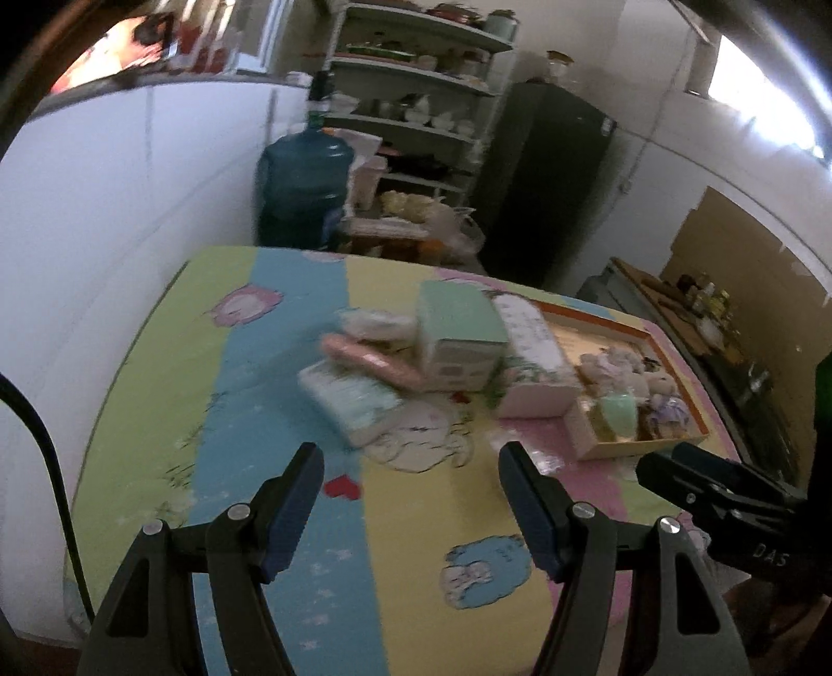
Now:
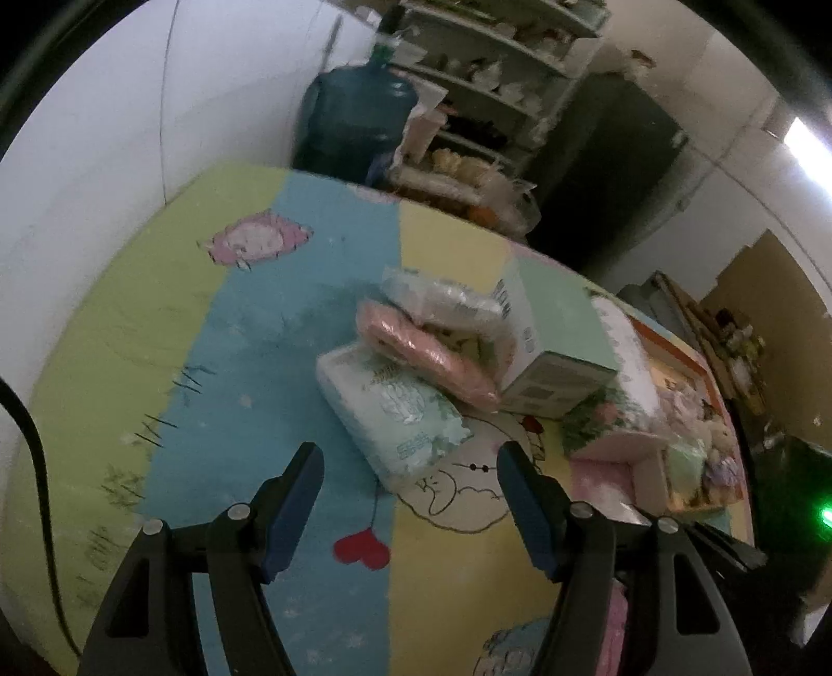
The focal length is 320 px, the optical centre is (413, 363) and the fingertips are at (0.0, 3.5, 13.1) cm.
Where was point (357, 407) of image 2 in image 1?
[325, 395]
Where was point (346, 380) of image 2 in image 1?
[317, 381]
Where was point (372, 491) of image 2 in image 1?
[344, 450]
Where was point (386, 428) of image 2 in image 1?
[343, 404]
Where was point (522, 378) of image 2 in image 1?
[434, 362]
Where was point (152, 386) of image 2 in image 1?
[190, 410]
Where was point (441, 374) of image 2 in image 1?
[376, 368]
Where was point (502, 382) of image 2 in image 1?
[423, 369]
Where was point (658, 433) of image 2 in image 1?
[562, 383]
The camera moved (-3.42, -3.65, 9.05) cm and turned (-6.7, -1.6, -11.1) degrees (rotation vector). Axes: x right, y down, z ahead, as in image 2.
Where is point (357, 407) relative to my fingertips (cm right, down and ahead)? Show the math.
Match in image 1: (325, 395)
Lens distortion: small
With the camera's turn undone = (325, 395) rotated by (6.7, 1.6, 11.1) degrees = (334, 341)
Parallax in y = 341 − 407 = -66 px
Pixels from centre = 341 − 363 = -22 px
Depth = (focal length × move down − pixels from centre × move ahead) ÷ parallax = (320 × (-3.65) − (-22) × 9.05) ÷ (-66) = (-1168 − (-199.1)) ÷ (-66) = -968.9 ÷ (-66) = 14.7 cm
Right of the camera = (x − centre x) × depth ÷ focal length = (357 − 413) × 14.7 ÷ 320 = -2.6 cm
Down from the camera = (y − centre y) × depth ÷ focal length = (407 − 363) × 14.7 ÷ 320 = 2.0 cm
From the fingertips = (right, down, depth) − fingertips = (-2.6, 2.0, 14.7) − (0.0, 3.5, 13.1) = (-2.6, -1.5, 1.6) cm
Would the fingertips close on that exact spot? no
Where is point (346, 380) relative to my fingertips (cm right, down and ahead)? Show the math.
Match in image 1: (317, 381)
Lens distortion: small
With the camera's turn undone = (317, 381) rotated by (6.7, 1.6, 11.1) degrees = (328, 326)
Parallax in y = 326 − 380 = -54 px
Pixels from centre = 326 − 363 = -37 px
Depth = (focal length × move down − pixels from centre × move ahead) ÷ parallax = (320 × (-3.65) − (-37) × 9.05) ÷ (-54) = (-1168 − (-334.85)) ÷ (-54) = -833.15 ÷ (-54) = 15.4 cm
Right of the camera = (x − centre x) × depth ÷ focal length = (346 − 413) × 15.4 ÷ 320 = -3.2 cm
Down from the camera = (y − centre y) × depth ÷ focal length = (380 − 363) × 15.4 ÷ 320 = 0.8 cm
From the fingertips = (right, down, depth) − fingertips = (-3.2, 0.8, 15.4) − (0.0, 3.5, 13.1) = (-3.2, -2.7, 2.3) cm
Would the fingertips close on that exact spot? no
